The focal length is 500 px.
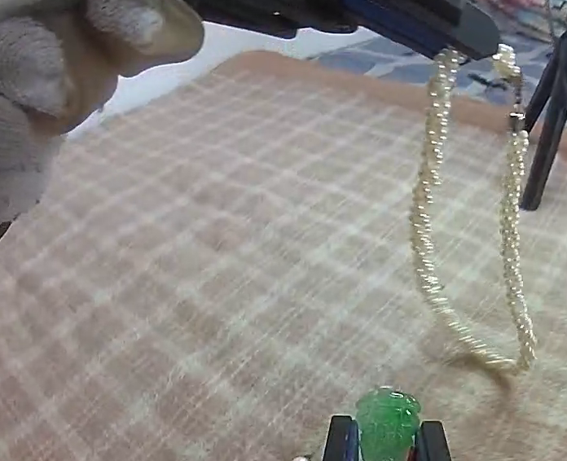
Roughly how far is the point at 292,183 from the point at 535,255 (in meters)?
0.209

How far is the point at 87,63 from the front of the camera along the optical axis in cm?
11.4

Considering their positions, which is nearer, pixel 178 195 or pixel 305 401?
pixel 305 401

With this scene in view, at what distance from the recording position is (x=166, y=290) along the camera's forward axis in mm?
331

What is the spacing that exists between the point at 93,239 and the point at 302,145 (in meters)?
0.221

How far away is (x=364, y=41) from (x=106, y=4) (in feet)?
3.064

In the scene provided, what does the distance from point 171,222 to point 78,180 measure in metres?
0.151

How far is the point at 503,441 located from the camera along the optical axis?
0.211 m

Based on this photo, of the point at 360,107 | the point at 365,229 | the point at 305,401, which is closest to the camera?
the point at 305,401

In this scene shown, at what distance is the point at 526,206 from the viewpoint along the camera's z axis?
0.388 meters

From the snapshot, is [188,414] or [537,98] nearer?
[188,414]

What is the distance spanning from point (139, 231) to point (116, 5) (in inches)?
11.65

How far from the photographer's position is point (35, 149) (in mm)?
120

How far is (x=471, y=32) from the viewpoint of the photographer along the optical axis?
0.517 ft

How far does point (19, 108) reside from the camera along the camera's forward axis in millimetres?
108

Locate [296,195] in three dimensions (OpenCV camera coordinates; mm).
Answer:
(11, -29, 416)

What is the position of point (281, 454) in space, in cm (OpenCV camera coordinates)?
(-0.4, 10.6, 22.2)

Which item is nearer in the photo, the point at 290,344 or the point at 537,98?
the point at 290,344

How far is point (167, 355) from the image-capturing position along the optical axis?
0.283 meters

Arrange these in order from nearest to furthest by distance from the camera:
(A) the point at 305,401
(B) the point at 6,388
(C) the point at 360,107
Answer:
(A) the point at 305,401 → (B) the point at 6,388 → (C) the point at 360,107

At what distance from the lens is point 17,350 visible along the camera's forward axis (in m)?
0.299

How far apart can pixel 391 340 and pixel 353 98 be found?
394mm

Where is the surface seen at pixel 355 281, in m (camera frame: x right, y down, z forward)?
(0.047, 0.033, 0.321)
